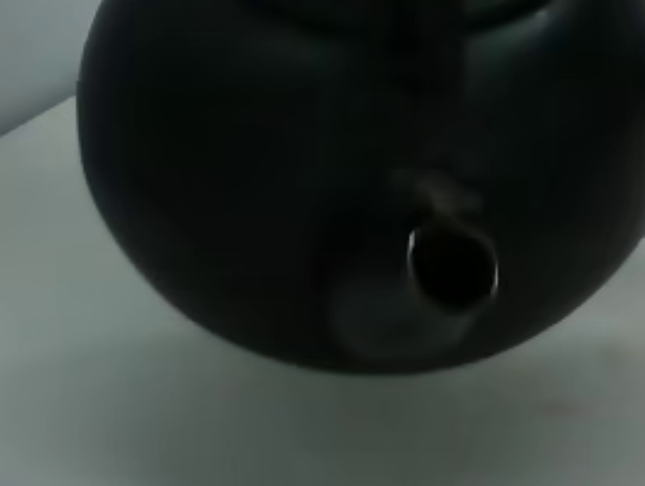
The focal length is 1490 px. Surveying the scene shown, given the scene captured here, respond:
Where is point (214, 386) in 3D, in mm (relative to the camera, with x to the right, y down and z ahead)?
(-28, 38, 395)

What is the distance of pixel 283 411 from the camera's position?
382 mm

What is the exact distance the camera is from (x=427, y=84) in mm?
264

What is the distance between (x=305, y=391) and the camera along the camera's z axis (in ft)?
1.28

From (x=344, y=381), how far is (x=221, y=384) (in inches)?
1.27

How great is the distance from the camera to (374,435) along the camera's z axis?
372 millimetres

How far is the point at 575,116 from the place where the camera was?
276 millimetres

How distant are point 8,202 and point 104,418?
0.500 feet

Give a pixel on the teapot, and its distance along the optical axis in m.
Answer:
(288, 104), 0.267 m

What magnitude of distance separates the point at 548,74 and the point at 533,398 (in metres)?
0.13

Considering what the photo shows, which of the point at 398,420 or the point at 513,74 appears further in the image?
the point at 398,420

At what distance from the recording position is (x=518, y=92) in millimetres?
270

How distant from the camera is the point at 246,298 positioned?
27.7cm

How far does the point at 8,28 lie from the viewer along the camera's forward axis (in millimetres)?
571

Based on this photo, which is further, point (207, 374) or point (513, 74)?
point (207, 374)

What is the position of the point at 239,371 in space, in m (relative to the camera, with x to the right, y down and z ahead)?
(-0.022, 0.035, 0.401)

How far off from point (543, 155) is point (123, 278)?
21.0 cm
